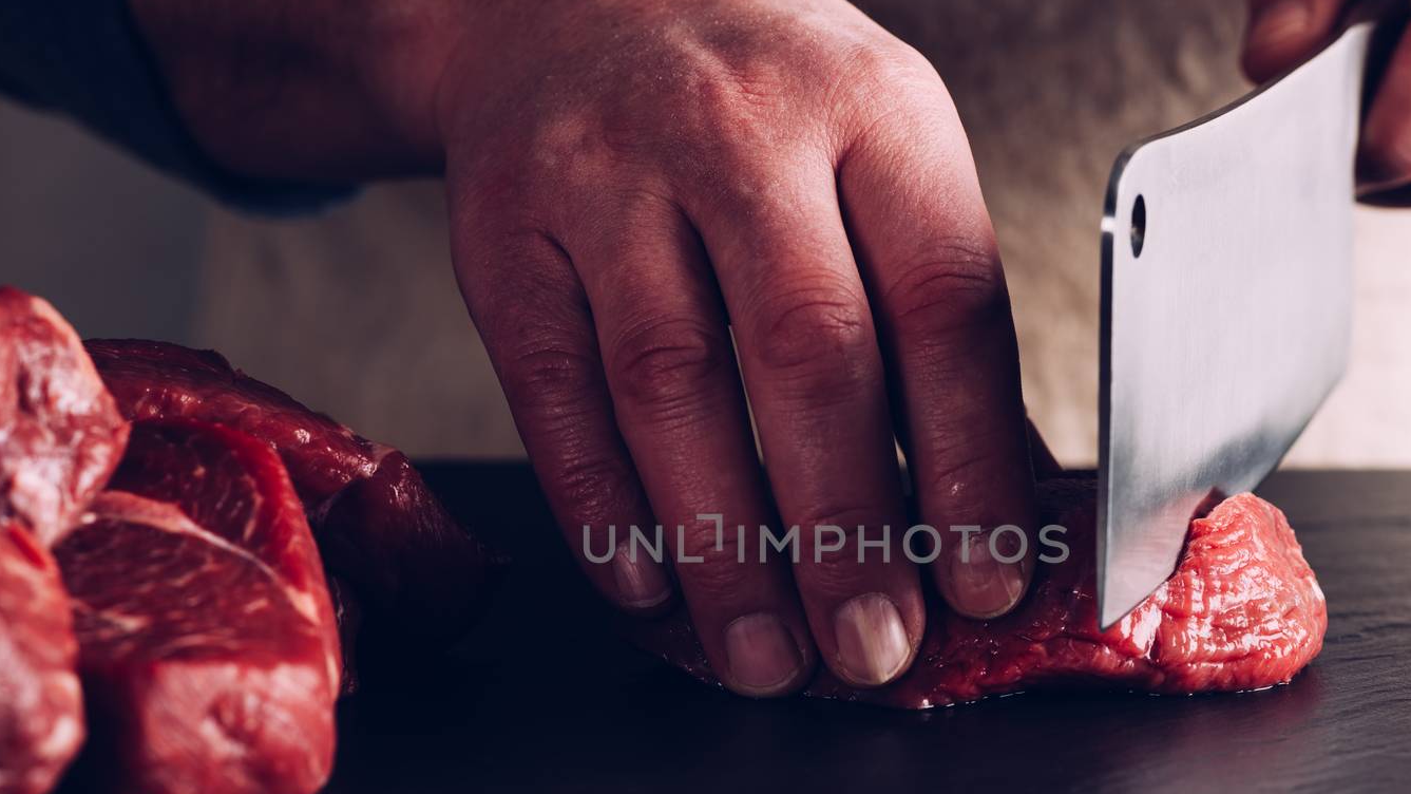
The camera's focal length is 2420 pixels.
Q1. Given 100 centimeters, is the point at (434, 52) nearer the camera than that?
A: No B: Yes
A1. B

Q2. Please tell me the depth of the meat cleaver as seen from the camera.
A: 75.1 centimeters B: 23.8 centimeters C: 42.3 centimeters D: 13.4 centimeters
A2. C

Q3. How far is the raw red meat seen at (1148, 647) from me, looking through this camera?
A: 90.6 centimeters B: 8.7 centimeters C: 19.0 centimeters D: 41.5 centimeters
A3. D

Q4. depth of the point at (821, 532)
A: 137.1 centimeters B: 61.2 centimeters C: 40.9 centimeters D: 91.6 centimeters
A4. C

